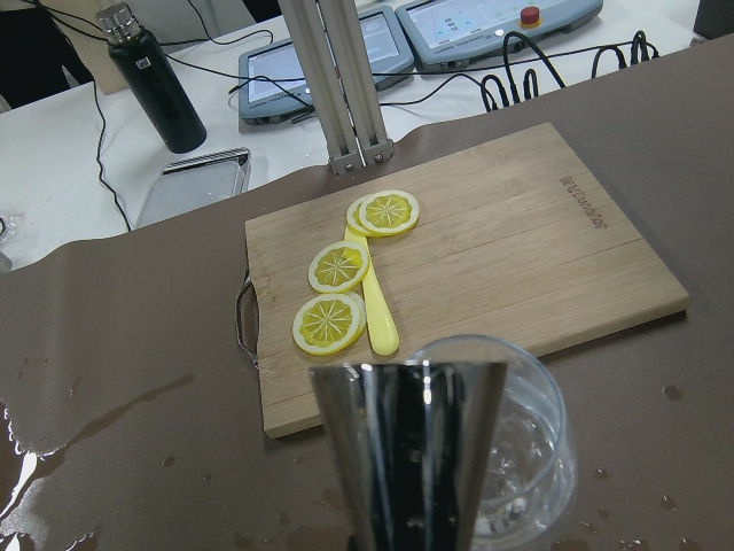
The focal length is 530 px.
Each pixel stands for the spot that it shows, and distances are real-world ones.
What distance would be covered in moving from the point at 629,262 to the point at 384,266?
0.20 m

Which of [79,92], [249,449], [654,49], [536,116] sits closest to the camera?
[249,449]

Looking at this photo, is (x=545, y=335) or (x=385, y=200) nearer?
(x=545, y=335)

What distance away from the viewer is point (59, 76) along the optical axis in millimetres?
1575

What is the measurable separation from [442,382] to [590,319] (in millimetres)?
316

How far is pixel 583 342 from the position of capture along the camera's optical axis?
400 millimetres

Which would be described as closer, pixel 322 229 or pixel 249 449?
pixel 249 449

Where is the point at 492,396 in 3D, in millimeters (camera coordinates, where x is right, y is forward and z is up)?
(28, 120, -26)

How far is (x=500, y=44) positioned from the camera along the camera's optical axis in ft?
2.71

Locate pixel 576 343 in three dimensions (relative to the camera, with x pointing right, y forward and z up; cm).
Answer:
(15.6, 39.8, -4.9)

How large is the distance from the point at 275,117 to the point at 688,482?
75.0cm

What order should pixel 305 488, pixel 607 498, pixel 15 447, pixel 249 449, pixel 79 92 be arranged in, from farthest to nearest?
pixel 79 92 → pixel 15 447 → pixel 249 449 → pixel 305 488 → pixel 607 498

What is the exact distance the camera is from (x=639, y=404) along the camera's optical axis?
0.36 m

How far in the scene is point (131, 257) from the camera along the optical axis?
0.58m

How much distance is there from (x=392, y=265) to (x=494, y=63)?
51.7 centimetres

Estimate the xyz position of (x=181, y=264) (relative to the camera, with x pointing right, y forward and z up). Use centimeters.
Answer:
(-19.5, 55.9, 1.5)

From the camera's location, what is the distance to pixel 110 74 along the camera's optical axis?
1065mm

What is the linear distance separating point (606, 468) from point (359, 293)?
224mm

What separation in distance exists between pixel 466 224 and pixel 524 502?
0.32m

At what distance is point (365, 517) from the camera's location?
4.63 inches

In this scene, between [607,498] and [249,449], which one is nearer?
[607,498]

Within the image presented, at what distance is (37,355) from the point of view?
52.5 centimetres

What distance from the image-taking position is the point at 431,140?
588 mm
